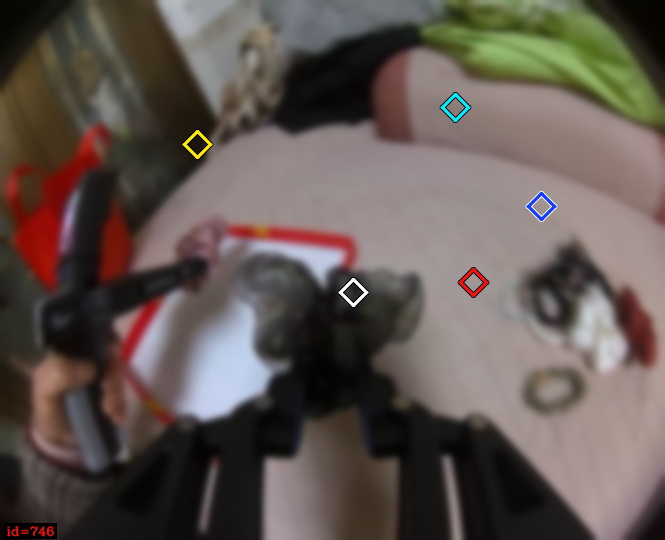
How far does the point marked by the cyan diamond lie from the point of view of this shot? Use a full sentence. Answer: In this image, the depth of the point marked by the cyan diamond is roughly 35.2 centimeters.
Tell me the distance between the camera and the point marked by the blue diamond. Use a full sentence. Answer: Along the camera's viewing axis, the point marked by the blue diamond is 26.0 centimeters out.
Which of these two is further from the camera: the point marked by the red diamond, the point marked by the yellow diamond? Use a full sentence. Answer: Of the point marked by the red diamond and the point marked by the yellow diamond, the more distant from the viewpoint is the point marked by the yellow diamond.
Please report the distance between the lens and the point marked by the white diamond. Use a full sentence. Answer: In camera coordinates, the point marked by the white diamond has a depth of 11.2 centimeters.
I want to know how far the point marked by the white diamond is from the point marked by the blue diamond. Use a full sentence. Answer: The 3D distance between the point marked by the white diamond and the point marked by the blue diamond comes to 35.4 centimeters.
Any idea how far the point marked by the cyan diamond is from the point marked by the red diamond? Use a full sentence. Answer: The vector from the point marked by the cyan diamond to the point marked by the red diamond has a length of 36.8 centimeters.
